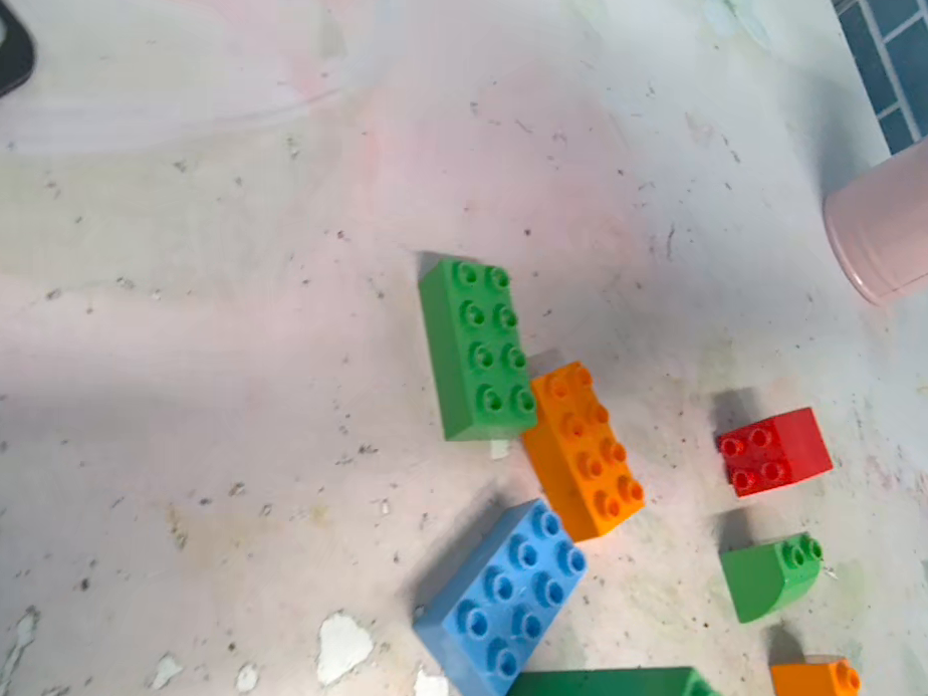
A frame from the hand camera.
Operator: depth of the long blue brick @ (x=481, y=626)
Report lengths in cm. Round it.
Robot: The long blue brick @ (x=481, y=626) sits about 22 cm away.
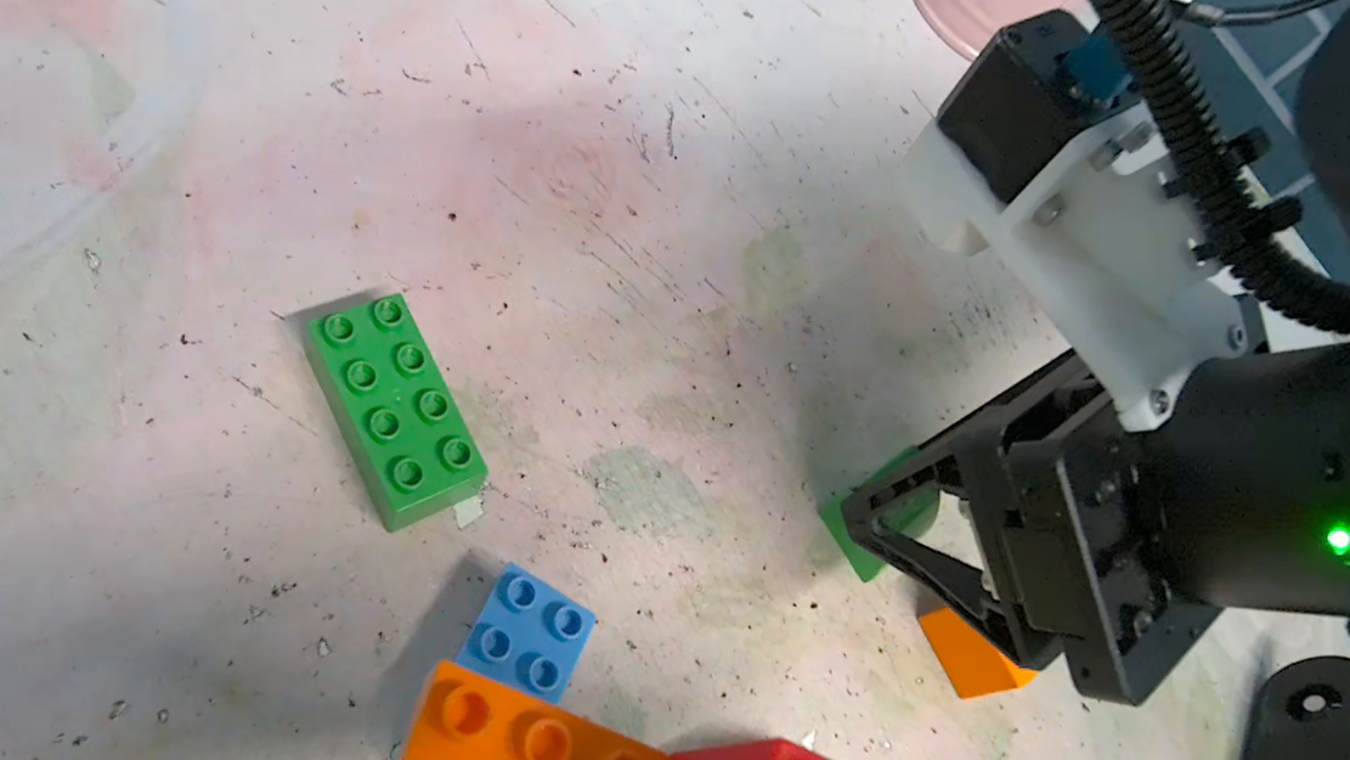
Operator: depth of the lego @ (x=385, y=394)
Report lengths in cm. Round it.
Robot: The lego @ (x=385, y=394) sits about 25 cm away.
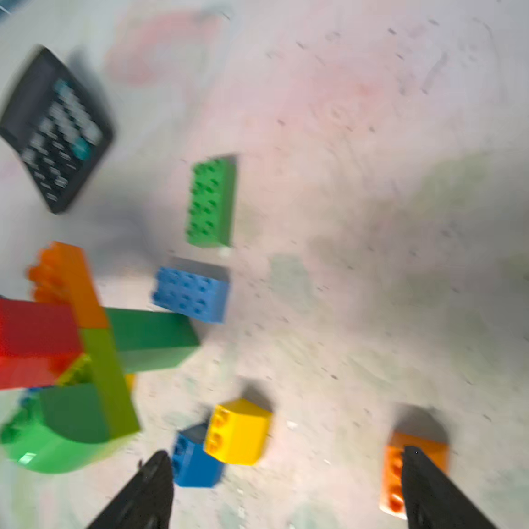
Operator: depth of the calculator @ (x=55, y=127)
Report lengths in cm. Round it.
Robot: The calculator @ (x=55, y=127) sits about 38 cm away.
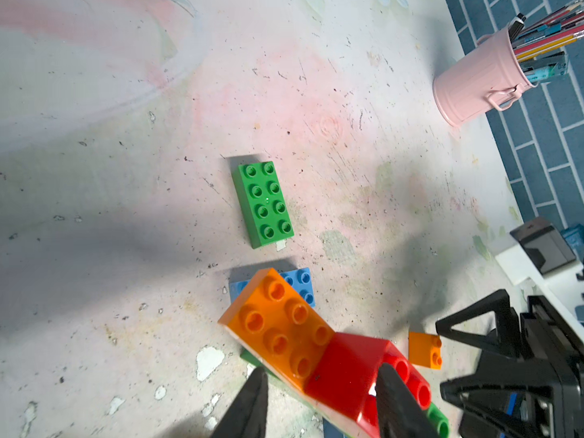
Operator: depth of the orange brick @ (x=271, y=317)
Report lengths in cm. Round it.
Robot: The orange brick @ (x=271, y=317) sits about 12 cm away.
